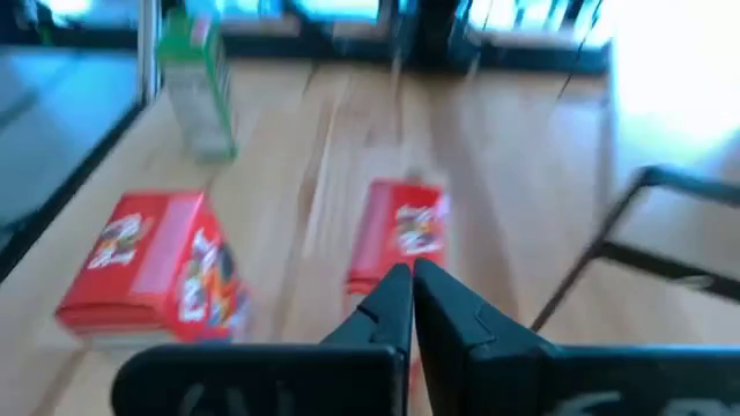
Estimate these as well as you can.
By my estimate, the point at 665,191 is 6.7 inches from the camera.
By my estimate, the point at 713,329 is 11.1 inches from the camera.
By my estimate, the point at 108,236 is 6.7 inches from the camera.
By my estimate, the point at 560,68 is 21.8 inches from the camera.
By my estimate, the point at 137,318 is 6.0 inches from the camera.
By my estimate, the point at 649,195 is 6.6 inches from the camera.
The image puts the point at 717,147 at a depth of 17.1 inches.
distance from the point at 717,147 to the point at 649,195 is roughly 15.4 inches
